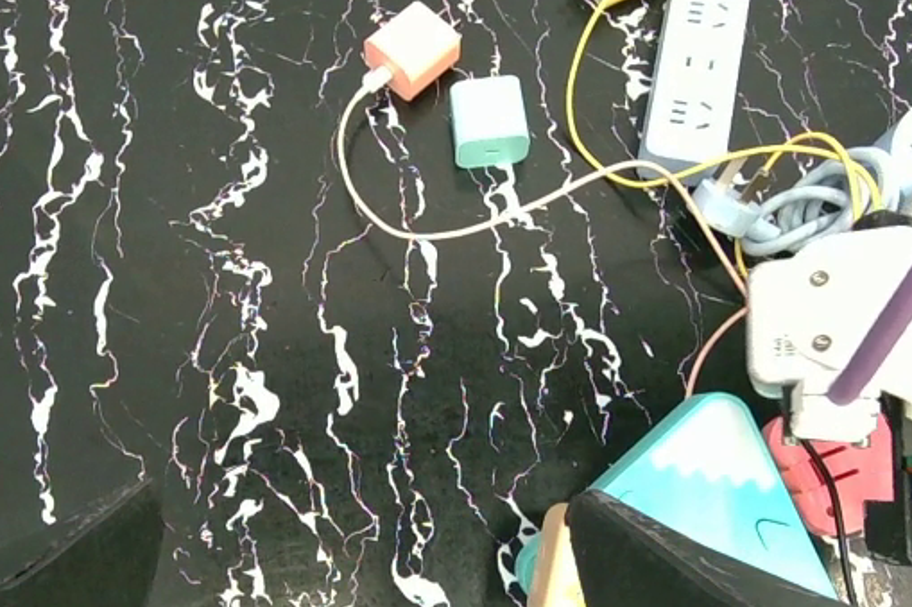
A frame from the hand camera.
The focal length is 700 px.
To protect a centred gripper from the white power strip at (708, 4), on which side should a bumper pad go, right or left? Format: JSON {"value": "right"}
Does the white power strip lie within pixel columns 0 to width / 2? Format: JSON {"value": "no"}
